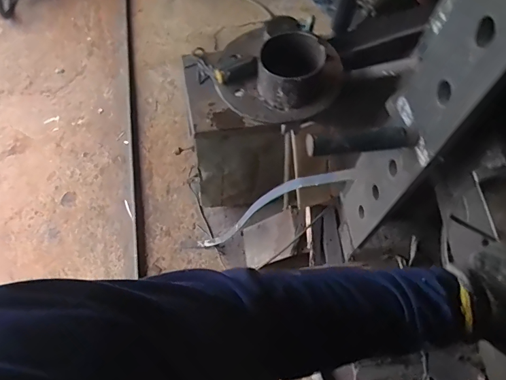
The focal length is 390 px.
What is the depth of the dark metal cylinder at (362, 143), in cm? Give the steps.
Edge pixels: (305, 146), (418, 134)
Real size ≈ 16.9 cm
Size in the image = √((418 - 305)² + (146 - 134)²) = 114 px
Depth = focal length × real size / size in the image = 390 × 16.9 / 114 = 57.8 cm
